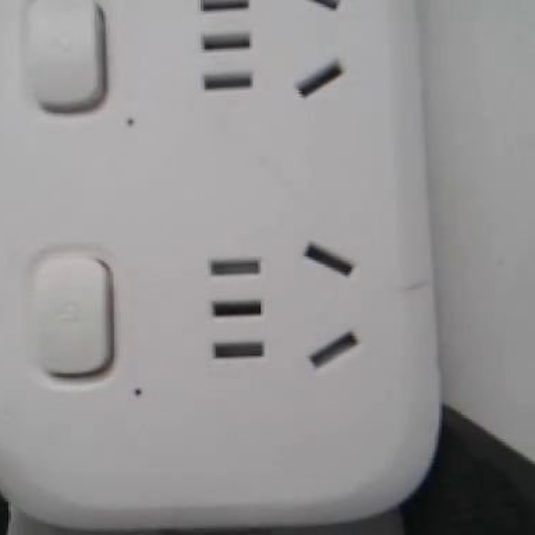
the end switch at [70, 311] grasp width	1 centimetre
the end switch at [70, 311] actual length	2 centimetres
the power strip at [205, 279] range from camera	10 centimetres
